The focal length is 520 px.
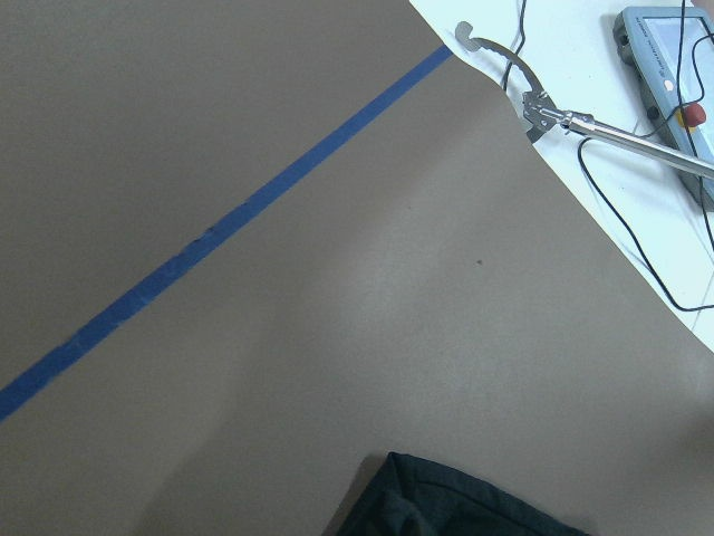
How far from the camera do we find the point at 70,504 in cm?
20.9

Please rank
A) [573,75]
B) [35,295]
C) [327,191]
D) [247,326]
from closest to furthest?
[35,295], [247,326], [327,191], [573,75]

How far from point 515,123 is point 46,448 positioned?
359 mm

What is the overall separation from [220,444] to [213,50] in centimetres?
21.6

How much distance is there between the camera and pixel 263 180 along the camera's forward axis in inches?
11.34

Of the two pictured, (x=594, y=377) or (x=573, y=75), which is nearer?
(x=594, y=377)

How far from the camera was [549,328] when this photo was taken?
351 millimetres

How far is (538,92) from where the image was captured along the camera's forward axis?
0.555 metres

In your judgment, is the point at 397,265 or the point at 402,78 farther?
the point at 402,78

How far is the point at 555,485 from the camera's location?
316 mm

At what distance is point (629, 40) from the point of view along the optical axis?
680 millimetres

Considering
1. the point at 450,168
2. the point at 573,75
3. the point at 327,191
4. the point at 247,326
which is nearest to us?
the point at 247,326

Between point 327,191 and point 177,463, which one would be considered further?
point 327,191

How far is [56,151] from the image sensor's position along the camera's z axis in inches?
9.64

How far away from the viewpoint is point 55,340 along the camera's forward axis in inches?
8.77

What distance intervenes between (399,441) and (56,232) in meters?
0.198

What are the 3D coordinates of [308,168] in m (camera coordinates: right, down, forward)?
(-0.029, -0.060, 0.303)

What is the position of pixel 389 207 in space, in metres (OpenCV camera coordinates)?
(0.020, -0.040, 0.321)

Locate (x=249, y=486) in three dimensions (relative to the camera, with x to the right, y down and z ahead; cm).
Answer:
(-5.0, 10.0, 24.0)

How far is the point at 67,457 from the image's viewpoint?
0.213 meters

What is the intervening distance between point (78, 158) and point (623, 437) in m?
0.371

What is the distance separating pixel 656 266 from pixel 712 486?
0.285 metres

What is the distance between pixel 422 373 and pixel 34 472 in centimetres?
19.1
